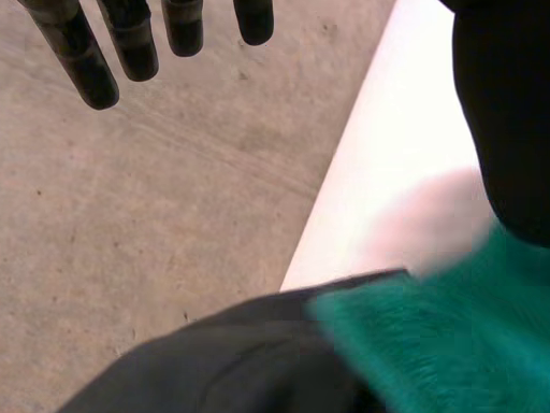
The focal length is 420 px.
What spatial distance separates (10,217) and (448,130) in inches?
18.79

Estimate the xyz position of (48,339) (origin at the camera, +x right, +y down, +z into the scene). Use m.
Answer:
(-0.269, 0.158, 0.494)

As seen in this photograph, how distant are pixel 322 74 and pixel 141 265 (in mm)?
343

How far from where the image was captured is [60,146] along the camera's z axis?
499 mm

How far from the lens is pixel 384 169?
37.7cm

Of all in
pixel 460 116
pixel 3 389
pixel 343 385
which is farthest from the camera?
pixel 3 389

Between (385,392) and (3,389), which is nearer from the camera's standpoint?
(385,392)

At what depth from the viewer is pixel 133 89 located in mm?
516

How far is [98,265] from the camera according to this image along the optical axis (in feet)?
1.662

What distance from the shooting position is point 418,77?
0.387 m

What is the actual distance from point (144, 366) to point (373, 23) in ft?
1.804

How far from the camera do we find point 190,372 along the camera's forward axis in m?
0.159

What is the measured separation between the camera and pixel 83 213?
50.3 centimetres

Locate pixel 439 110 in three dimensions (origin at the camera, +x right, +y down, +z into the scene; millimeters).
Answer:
(124, -72, 318)

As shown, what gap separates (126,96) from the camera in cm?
51.5

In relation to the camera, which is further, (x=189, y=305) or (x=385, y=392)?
(x=189, y=305)

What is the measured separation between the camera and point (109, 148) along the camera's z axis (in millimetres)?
510

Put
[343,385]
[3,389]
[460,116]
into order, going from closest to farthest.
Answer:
[343,385]
[460,116]
[3,389]

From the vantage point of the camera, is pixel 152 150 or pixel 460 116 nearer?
pixel 460 116

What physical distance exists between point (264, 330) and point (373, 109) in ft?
1.221

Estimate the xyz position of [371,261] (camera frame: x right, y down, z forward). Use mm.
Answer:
(74, 43, 328)

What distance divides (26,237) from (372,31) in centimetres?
51.9

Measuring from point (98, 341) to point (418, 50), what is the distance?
1.593 feet
